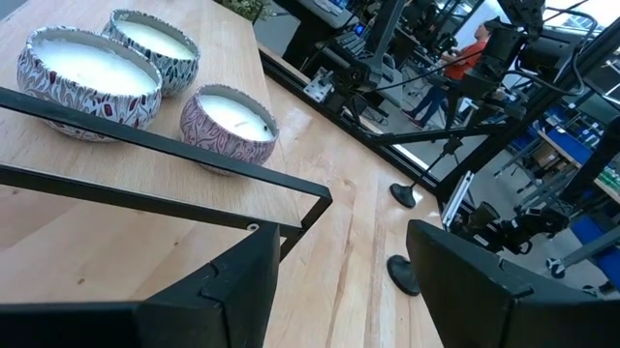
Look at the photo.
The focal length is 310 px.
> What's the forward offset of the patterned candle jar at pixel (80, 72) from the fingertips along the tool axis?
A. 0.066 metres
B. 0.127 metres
A
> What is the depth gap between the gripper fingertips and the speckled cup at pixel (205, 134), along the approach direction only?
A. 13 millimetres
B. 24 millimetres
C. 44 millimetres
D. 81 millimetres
D
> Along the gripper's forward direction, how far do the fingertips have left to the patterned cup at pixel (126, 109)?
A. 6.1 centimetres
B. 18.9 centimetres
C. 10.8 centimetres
A
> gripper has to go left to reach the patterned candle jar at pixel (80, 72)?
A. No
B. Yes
B
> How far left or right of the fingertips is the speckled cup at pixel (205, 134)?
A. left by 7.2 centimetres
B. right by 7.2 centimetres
A
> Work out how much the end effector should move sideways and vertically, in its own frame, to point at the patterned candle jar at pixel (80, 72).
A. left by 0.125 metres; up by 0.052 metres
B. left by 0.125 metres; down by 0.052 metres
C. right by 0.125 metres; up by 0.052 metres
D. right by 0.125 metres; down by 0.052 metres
A
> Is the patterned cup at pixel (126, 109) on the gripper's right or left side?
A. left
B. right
A
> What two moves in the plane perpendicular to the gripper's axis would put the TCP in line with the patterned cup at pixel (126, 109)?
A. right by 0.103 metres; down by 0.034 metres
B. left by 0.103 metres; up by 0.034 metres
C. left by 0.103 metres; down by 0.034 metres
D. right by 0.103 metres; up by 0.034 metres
B
